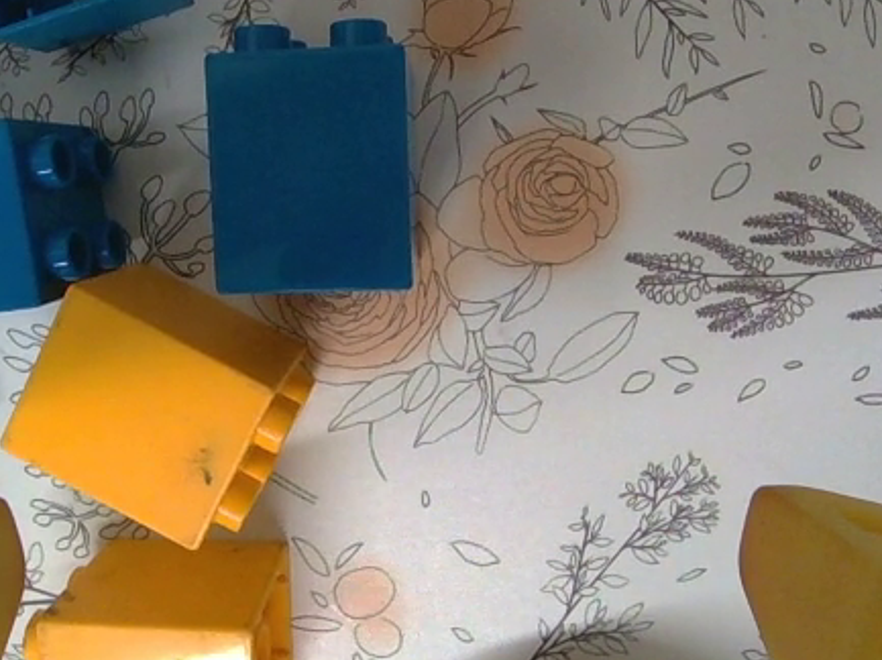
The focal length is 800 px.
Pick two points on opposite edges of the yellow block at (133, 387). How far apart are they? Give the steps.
Physical size ≈ 4.7 cm
Opposite edges: (46, 343), (273, 459)
Apparent size = √((273 - 46)² + (459 - 343)²) = 255 px
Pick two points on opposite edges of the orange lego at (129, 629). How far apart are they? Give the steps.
Physical size ≈ 5.1 cm
Opposite edges: (29, 629), (290, 629)
Apparent size = 290 - 29 = 261 px
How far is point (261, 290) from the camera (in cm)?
12.8
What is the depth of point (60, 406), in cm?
13.2
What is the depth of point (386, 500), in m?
0.161
